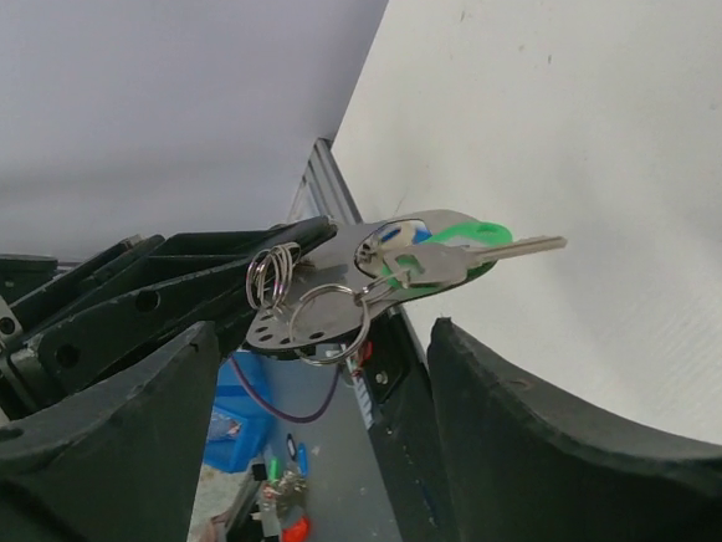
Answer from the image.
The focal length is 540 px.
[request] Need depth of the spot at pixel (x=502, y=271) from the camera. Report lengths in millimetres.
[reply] 439 millimetres
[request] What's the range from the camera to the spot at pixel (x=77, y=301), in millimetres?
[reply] 197 millimetres
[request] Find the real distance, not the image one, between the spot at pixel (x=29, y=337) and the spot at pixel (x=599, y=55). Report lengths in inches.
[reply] 14.7 inches
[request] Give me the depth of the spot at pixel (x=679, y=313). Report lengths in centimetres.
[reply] 31.0 centimetres
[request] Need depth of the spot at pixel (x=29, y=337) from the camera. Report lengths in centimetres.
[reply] 17.6 centimetres
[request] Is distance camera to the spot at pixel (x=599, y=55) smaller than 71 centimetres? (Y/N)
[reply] Y
